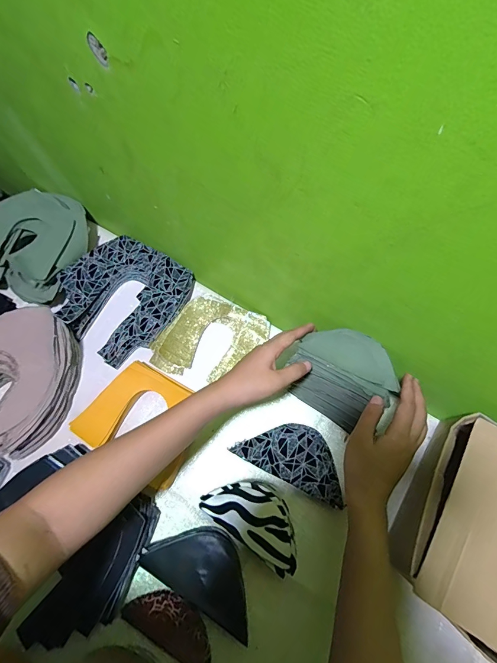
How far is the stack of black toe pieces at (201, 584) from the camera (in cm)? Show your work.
Edges: (139, 558), (247, 642)
Real size ≈ 16.5 cm
Size in pixels = √((247 - 139)² + (642 - 558)²) = 137 px
Focal length ≈ 350 px
Depth = focal length · real size / size in pixels = 350 · 16.5 / 137 = 42.2 cm
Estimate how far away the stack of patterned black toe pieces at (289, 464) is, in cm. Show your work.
Edges: (232, 445), (343, 507)
Real size ≈ 17.2 cm
Size in pixels = √((343 - 232)² + (507 - 445)²) = 127 px
Depth = focal length · real size / size in pixels = 350 · 17.2 / 127 = 47.4 cm
